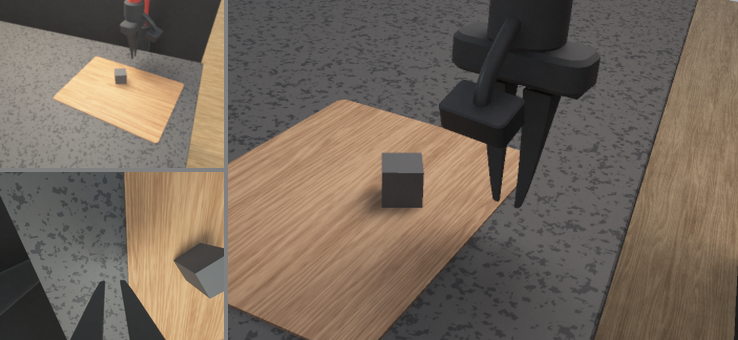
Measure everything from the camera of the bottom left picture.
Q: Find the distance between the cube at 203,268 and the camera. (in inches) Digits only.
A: 4.3
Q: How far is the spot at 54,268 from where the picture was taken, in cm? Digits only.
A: 15.1
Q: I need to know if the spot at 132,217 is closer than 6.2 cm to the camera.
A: no
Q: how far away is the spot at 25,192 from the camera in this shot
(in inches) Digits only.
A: 4.8
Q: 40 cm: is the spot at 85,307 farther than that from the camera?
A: no
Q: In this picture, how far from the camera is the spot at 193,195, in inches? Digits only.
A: 4.9
